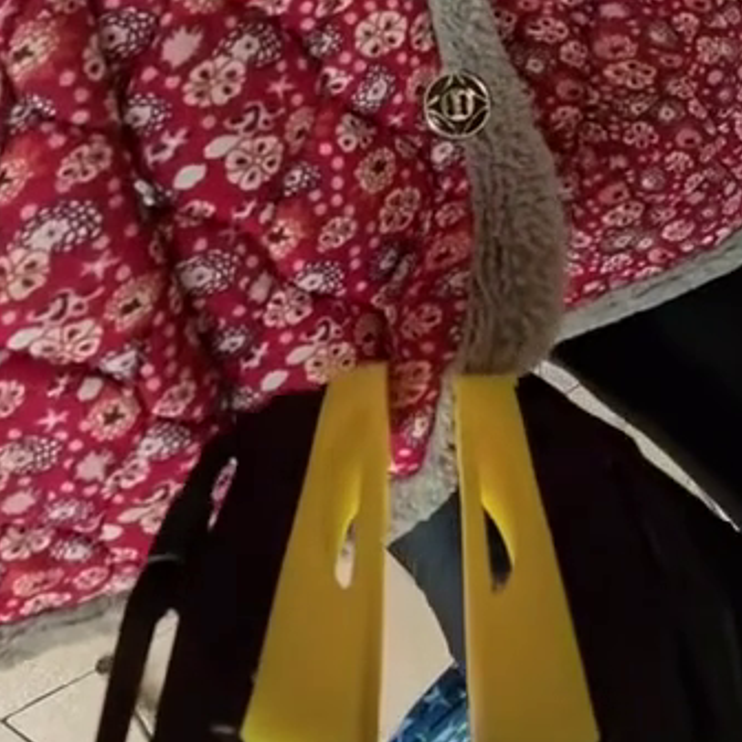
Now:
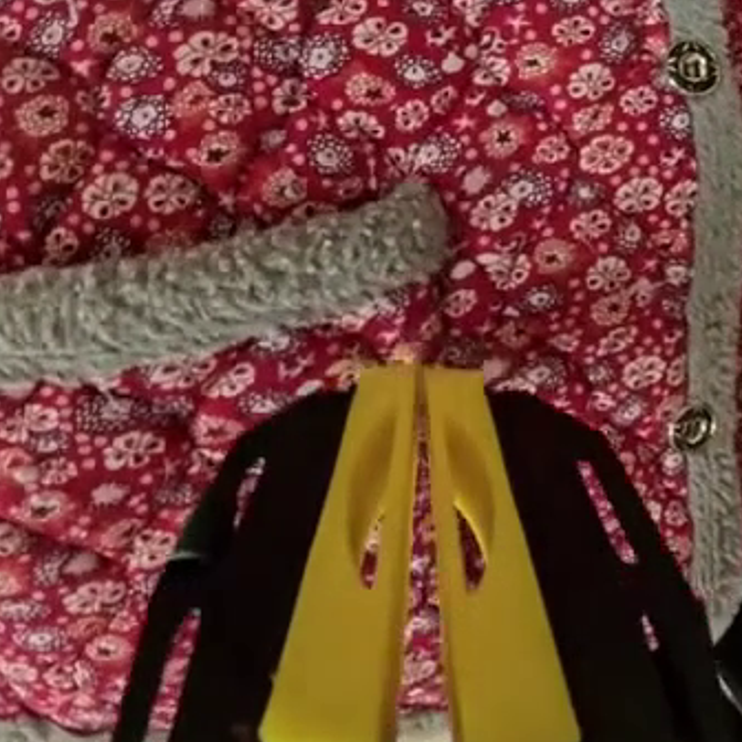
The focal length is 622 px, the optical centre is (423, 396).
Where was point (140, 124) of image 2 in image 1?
out of view
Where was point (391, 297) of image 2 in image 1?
out of view
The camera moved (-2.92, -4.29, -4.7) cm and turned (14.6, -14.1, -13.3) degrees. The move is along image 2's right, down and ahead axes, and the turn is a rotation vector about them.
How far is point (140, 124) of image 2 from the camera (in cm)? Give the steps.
In image 1: out of view, so can't triangulate
Depth by eye ≈ 13.2 cm
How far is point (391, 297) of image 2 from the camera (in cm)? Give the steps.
In image 1: out of view, so can't triangulate
Depth by eye ≈ 15.6 cm
